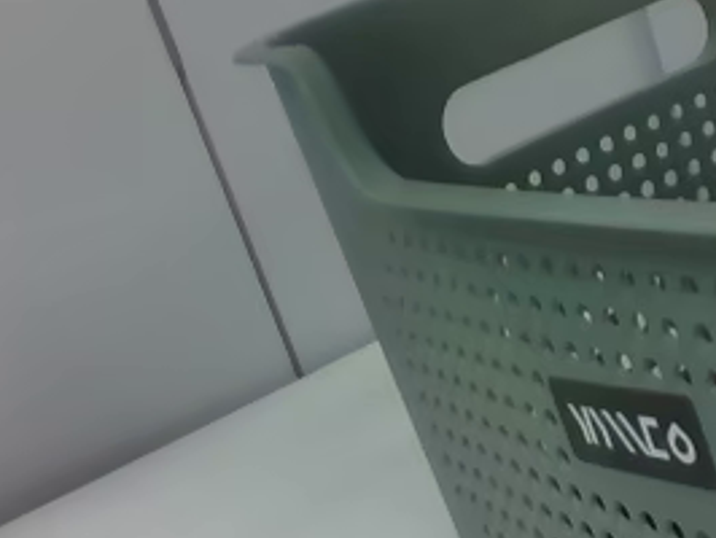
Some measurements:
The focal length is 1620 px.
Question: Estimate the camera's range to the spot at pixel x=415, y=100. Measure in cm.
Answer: I'd say 51.1 centimeters.

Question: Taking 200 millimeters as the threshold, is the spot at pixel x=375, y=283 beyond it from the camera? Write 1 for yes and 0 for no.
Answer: 1

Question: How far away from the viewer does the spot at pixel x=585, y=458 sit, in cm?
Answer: Roughly 37.9 centimeters.

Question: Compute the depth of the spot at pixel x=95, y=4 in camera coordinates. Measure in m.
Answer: 0.776 meters or so.

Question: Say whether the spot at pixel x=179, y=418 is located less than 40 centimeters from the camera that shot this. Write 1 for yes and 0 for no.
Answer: 0

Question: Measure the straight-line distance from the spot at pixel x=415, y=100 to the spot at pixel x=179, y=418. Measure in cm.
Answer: I get 34.8 centimeters.

